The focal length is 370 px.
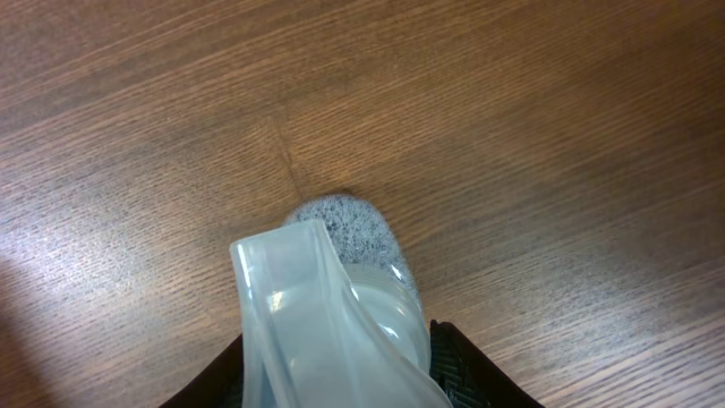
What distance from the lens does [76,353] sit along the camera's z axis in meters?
0.213

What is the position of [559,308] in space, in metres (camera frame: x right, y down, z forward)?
(0.122, 0.065, 0.223)

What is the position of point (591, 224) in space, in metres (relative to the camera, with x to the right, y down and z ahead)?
(0.142, 0.013, 0.222)

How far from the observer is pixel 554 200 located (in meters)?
0.220

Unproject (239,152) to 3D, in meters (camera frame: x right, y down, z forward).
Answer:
(-0.069, -0.029, 0.213)

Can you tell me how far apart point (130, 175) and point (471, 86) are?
206 mm

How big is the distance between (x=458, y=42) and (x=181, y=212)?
0.190 m

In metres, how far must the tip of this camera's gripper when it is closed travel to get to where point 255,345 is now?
0.028

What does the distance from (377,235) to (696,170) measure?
0.200 m

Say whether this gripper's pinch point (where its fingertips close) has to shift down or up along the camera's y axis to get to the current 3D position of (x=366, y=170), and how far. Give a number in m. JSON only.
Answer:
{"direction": "up", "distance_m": 0.054}

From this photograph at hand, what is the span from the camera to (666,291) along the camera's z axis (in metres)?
0.225

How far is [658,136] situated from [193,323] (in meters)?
0.302

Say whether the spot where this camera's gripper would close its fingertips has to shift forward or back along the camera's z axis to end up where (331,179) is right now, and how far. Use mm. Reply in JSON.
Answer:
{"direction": "forward", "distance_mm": 121}

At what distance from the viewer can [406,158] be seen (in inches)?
8.52

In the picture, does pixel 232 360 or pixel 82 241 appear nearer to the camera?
pixel 232 360

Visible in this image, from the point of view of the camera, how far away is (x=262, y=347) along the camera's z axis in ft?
0.274

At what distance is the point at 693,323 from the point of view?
8.92 inches

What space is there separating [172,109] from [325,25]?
0.331ft

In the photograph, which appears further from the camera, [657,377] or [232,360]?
[657,377]

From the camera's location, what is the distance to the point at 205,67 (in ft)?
0.692

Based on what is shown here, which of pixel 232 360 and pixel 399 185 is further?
pixel 399 185

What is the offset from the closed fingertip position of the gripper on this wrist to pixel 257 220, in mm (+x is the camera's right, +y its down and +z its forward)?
(-59, -25, 120)

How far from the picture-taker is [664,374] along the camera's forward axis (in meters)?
0.227

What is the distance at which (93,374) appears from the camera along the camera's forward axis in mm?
214

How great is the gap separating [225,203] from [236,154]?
2.9 cm
